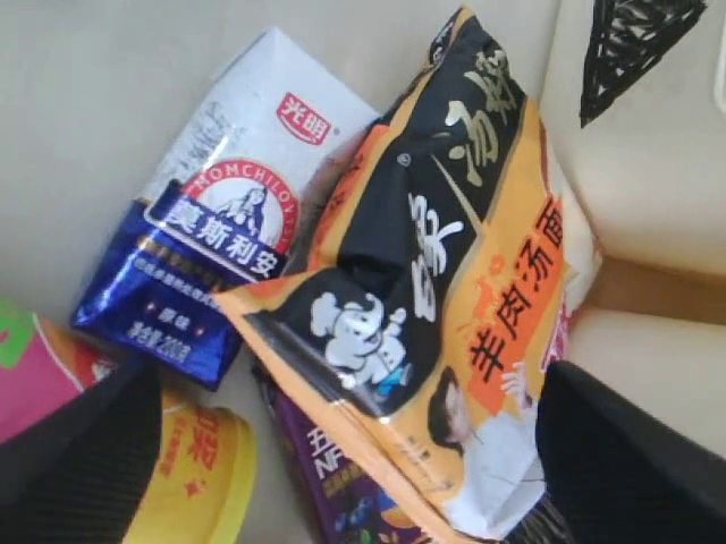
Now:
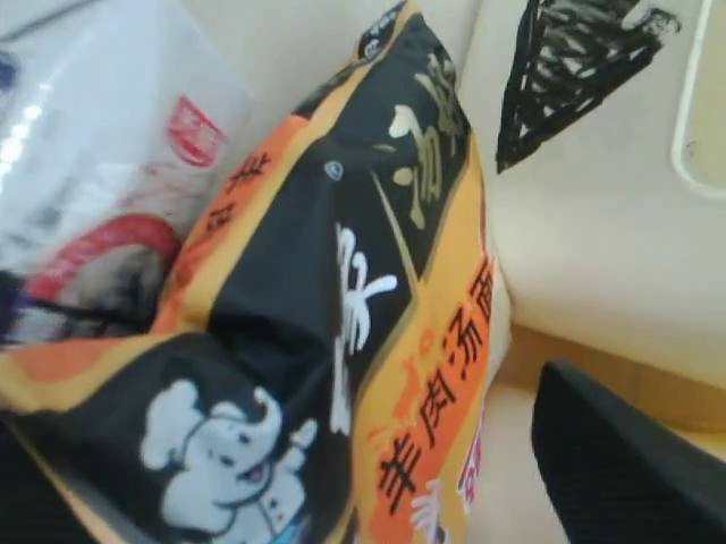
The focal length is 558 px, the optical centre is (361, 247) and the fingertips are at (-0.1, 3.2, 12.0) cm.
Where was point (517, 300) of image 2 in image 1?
[600, 231]
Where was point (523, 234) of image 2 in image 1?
[603, 173]
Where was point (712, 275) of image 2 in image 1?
out of view
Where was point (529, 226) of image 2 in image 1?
[607, 166]
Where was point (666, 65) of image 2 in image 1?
[710, 20]
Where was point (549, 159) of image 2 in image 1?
[621, 109]
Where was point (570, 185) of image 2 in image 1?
[636, 128]
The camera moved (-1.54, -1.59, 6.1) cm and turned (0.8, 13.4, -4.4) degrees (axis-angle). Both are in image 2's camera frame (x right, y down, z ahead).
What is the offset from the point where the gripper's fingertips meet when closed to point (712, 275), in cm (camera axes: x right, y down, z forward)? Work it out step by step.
Same point in image 1: out of view, so can't triangulate
Estimated depth ≈ 14.5 cm
Right of the camera = (x − centre x) × depth / focal length = (712 − 361) × 14.5 / 558 = 9.1 cm
Down from the camera = (y − centre y) × depth / focal length = (275 − 247) × 14.5 / 558 = 0.7 cm
Offset = (right, down, depth) − fingertips = (9.1, 0.7, 14.5) − (-0.1, 3.2, 12.0) = (9.2, -2.5, 2.5) cm
Would closing now pinch that exact spot? no
